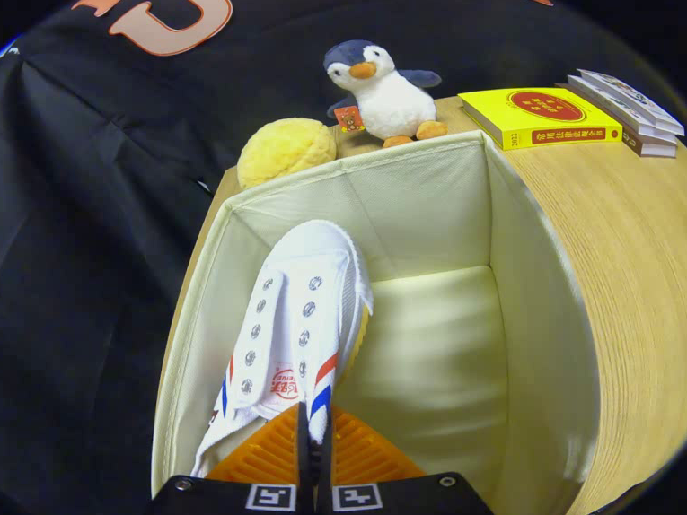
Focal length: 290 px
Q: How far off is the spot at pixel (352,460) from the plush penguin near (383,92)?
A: I get 18.2 in.
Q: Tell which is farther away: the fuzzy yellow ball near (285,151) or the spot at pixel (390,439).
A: The fuzzy yellow ball near (285,151), I'd say.
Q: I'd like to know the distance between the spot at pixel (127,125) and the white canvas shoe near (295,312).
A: ~34.7 in
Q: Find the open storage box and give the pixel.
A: (520,312)
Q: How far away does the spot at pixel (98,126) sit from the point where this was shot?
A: Its depth is about 21.3 in.
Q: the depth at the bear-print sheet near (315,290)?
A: No bear-print sheet in view, so I can't say.
